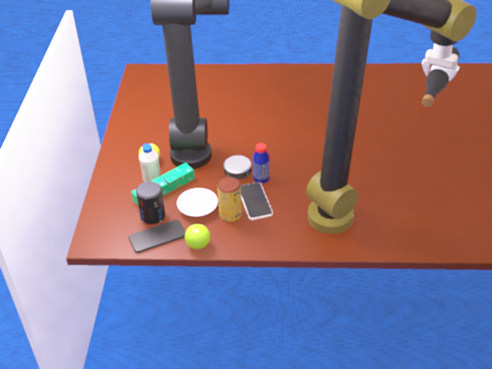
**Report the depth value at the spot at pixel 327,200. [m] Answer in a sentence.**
Seen from the camera, the spot at pixel 327,200 lies at a depth of 1.96 m.

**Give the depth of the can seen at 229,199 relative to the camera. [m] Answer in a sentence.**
In camera coordinates, the can seen at 229,199 has a depth of 2.01 m.

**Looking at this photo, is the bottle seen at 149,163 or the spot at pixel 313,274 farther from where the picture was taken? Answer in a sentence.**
Out of the bottle seen at 149,163 and the spot at pixel 313,274, the one further from the camera is the spot at pixel 313,274.

